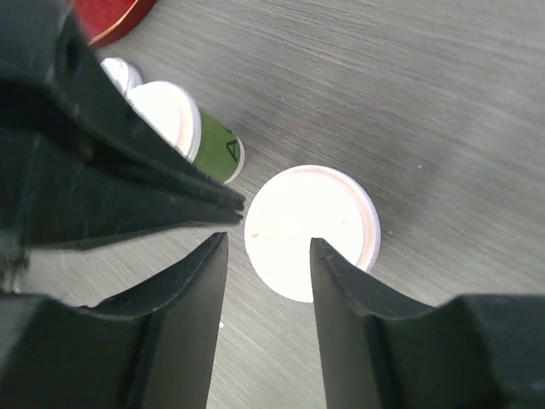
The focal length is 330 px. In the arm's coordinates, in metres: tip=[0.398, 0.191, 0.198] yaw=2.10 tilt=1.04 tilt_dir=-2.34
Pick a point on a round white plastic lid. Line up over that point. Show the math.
Round white plastic lid: at (311, 200)
Spot straight below the gripper: (349, 243)
Offset right in the image ≈ 0.001 m
Offset up in the image ≈ 0.027 m
Image right, in the arm's axes = (cos(yaw), sin(yaw)) = (cos(2.10), sin(2.10)) = (-0.505, 0.863)
Image up, in the arm's axes = (-sin(yaw), cos(yaw)) = (-0.863, -0.505)
Move = offset right × image right + offset up × image up = 0.001 × (-0.505, 0.863) + 0.027 × (-0.863, -0.505) = (-0.024, -0.013) m
Goal = tip + move = (0.398, 0.191) + (-0.024, -0.013) = (0.374, 0.178) m
Length of the move = √((-0.024)² + (-0.013)²) = 0.027 m
Lined up to begin with (within 0.02 m)? 0.027 ≥ 0.02, so no
